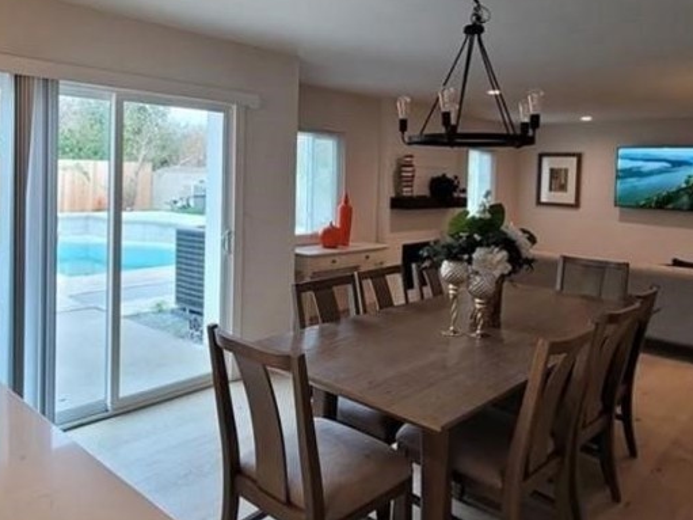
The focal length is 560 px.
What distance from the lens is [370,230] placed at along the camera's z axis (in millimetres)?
6181

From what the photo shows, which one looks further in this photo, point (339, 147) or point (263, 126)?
point (339, 147)

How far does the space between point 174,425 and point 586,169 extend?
23.8 feet

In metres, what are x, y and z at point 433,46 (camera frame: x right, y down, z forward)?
(0.57, -1.45, 3.67)

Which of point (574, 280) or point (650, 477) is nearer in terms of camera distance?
point (650, 477)

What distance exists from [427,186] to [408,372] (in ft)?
16.1

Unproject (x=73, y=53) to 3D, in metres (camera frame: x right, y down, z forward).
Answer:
(-1.46, -1.11, 2.81)

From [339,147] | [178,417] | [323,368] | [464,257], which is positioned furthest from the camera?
[339,147]

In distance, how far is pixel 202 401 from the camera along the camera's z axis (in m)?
3.72

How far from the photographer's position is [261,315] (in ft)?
13.5

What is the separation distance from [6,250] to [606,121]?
306 inches

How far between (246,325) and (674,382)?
3.17 meters

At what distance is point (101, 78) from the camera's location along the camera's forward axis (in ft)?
9.59

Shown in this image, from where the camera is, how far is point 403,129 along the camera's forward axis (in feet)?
9.75

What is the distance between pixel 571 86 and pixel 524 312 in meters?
2.81

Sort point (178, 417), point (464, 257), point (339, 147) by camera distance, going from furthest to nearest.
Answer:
point (339, 147) > point (178, 417) > point (464, 257)

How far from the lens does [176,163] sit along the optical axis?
3553mm

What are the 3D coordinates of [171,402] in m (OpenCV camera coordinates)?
(-1.13, 0.88, 3.67)

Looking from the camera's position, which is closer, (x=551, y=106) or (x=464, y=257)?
(x=464, y=257)

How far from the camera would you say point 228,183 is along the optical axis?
3.77 m

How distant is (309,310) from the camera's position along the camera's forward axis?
2898 millimetres

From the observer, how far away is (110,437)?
3.16 meters

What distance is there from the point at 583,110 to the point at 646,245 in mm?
2374
